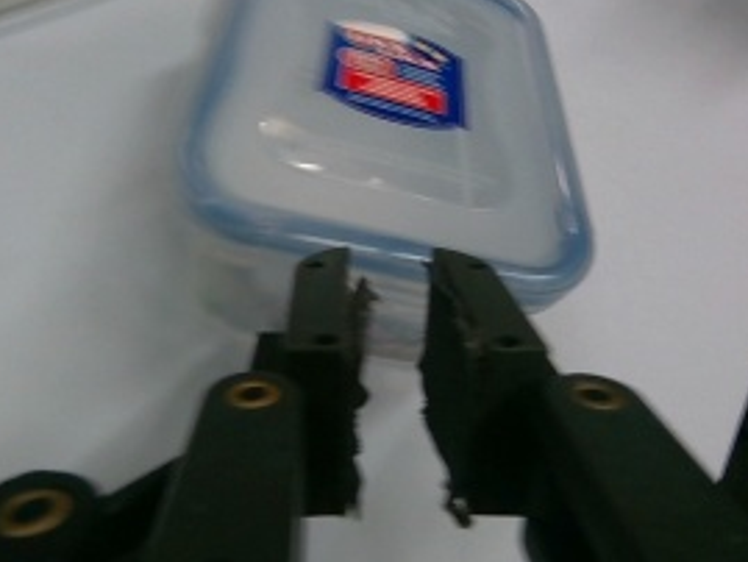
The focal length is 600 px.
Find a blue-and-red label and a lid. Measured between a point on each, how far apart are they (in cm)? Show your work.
Blue-and-red label: at (393, 73), depth ≈ 14.3 cm
Lid: at (376, 146), depth ≈ 12.7 cm
Gap across the image ≈ 2.1 cm
Depth gap = 14.3 - 12.7 = 1.6 cm
Total distance = √(gap across the image² + depth gap²) = √(2.1² + 1.6²) = 2.6 cm
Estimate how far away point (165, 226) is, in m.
0.17
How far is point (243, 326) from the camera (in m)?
0.15
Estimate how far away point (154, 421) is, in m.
0.14
